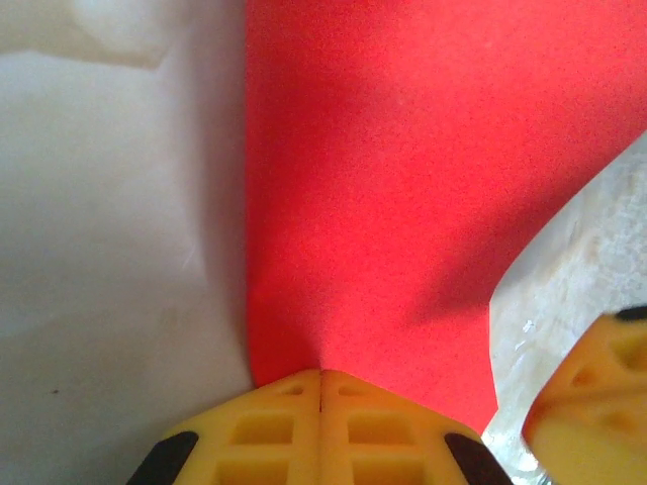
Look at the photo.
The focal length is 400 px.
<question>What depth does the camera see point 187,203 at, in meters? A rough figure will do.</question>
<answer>Approximately 0.06 m</answer>
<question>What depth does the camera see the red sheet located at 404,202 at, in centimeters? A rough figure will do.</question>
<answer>Approximately 10 cm</answer>
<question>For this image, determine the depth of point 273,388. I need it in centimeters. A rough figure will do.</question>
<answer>Approximately 8 cm</answer>
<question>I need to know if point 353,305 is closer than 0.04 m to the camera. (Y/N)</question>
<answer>N</answer>
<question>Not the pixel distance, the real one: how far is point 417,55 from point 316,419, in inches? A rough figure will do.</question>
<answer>Approximately 3 in</answer>
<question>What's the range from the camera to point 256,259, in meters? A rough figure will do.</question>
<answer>Approximately 0.08 m</answer>
